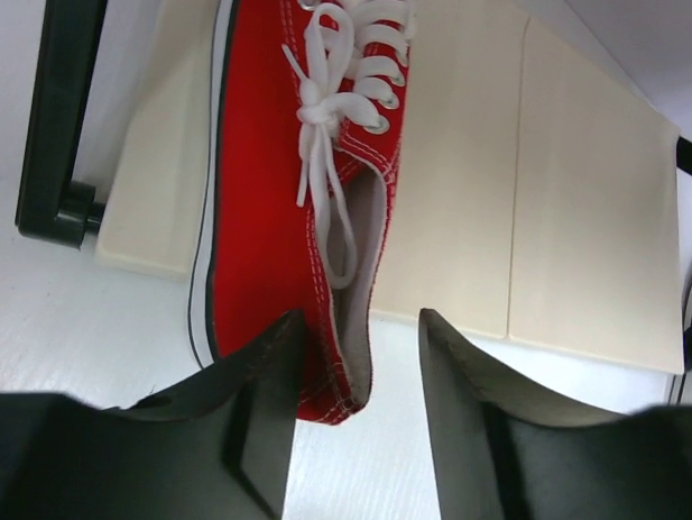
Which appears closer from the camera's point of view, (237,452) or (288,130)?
(237,452)

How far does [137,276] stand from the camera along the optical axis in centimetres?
19.5

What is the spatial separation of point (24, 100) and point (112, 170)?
0.137ft

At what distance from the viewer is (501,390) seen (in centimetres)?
7.9

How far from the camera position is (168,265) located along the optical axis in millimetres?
177

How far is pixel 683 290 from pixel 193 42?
1.659 ft

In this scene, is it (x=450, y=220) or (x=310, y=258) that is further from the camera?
(x=450, y=220)

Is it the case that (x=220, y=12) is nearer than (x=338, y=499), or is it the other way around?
(x=220, y=12)

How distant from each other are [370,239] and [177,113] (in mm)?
103

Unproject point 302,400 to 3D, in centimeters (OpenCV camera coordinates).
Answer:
(-1.4, 4.4, 13.7)

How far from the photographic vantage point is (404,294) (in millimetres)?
234

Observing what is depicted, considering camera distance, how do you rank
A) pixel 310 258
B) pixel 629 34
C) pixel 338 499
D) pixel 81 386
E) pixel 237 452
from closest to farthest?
1. pixel 237 452
2. pixel 310 258
3. pixel 81 386
4. pixel 338 499
5. pixel 629 34

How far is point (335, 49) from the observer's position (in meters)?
0.17

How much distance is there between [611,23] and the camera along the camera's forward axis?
400mm

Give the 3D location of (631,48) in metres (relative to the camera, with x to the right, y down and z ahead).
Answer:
(0.278, -0.205, 0.417)

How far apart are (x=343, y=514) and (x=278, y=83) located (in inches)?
8.36

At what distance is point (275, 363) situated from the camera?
0.350ft

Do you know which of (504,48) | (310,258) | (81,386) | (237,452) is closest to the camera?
(237,452)

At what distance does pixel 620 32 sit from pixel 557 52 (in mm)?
128

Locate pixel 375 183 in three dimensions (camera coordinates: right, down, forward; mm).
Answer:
(10, -27, 156)

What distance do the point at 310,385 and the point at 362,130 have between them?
9.0cm

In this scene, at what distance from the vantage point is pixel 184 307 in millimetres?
203

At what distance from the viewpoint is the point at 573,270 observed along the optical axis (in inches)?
12.27
